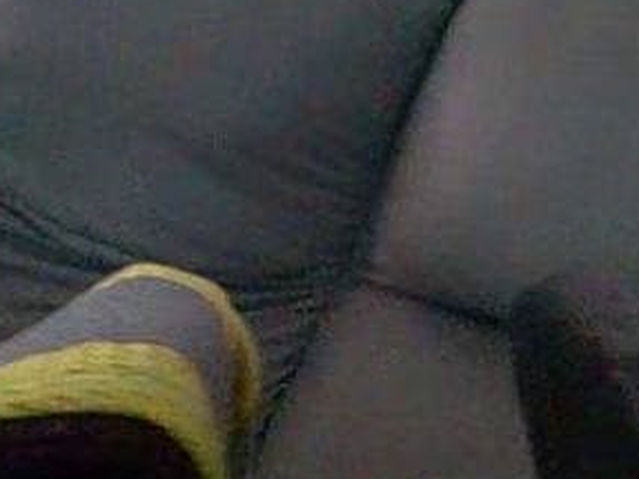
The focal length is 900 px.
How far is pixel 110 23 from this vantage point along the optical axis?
796 mm

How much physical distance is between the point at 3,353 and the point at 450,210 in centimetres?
68.5

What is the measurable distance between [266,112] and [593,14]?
282 mm

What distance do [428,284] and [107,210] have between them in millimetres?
293

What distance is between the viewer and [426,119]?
2.515 ft

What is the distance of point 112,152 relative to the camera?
0.797 metres

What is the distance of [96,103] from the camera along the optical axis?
799 mm

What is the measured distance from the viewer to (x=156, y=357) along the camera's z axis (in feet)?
0.273

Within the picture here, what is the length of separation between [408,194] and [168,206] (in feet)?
0.697

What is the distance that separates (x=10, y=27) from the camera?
828 mm

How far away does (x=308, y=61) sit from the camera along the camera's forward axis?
0.764 m

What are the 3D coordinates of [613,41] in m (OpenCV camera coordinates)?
(0.236, -0.159, 0.720)

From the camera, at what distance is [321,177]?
2.583 ft

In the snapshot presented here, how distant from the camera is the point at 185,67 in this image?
0.778 metres

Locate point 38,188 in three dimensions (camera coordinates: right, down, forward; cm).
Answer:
(-25.9, -4.7, 81.5)

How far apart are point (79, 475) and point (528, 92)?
700mm

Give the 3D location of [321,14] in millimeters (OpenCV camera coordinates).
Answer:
(2, -192, 761)

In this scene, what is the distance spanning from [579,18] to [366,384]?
1.151 feet
